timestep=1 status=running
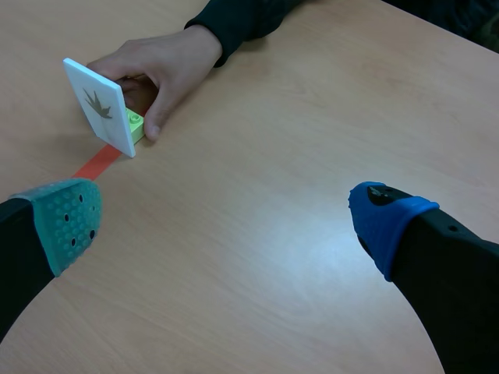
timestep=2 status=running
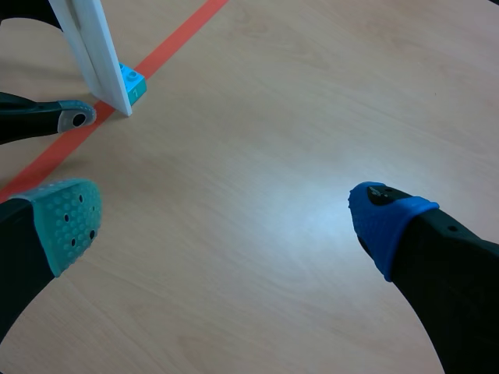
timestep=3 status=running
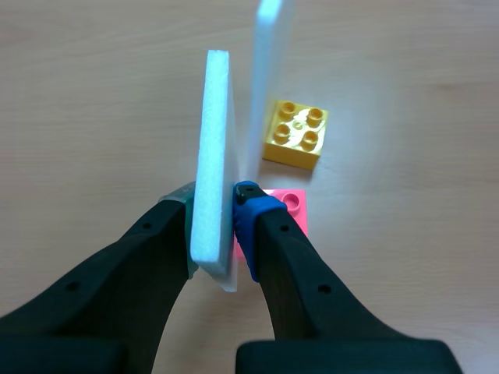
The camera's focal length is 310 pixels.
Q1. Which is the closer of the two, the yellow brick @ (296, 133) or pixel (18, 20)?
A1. yellow brick @ (296, 133)

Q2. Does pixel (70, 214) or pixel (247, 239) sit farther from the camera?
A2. pixel (70, 214)

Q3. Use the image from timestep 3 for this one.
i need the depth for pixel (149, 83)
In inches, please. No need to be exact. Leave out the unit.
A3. 9

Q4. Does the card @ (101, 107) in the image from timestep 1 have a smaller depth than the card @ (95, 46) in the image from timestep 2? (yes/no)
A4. No.

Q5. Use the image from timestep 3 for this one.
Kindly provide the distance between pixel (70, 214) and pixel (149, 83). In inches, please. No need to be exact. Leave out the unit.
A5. 4

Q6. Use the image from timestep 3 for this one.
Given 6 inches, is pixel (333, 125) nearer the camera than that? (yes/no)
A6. No.

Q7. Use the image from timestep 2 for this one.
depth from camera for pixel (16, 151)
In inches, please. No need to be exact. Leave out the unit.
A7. 11

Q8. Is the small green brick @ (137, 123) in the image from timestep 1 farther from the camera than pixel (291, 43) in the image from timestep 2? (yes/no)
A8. No.

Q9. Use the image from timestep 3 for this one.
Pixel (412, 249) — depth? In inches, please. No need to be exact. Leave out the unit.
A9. 7

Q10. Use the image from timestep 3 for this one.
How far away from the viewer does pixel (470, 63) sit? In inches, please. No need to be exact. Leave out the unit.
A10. 9

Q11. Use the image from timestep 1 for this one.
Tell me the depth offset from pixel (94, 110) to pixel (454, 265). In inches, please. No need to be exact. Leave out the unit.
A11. -9

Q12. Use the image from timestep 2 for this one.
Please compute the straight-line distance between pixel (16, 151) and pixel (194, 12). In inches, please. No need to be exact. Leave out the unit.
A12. 10

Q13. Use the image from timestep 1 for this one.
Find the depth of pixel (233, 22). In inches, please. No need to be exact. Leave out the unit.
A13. 14

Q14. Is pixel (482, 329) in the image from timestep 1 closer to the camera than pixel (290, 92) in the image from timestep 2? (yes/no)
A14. Yes.

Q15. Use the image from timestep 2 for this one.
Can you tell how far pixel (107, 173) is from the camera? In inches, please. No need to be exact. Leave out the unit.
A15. 11

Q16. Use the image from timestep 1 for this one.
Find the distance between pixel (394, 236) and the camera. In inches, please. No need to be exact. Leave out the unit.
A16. 4

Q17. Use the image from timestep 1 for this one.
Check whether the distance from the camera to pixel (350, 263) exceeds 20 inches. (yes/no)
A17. No.

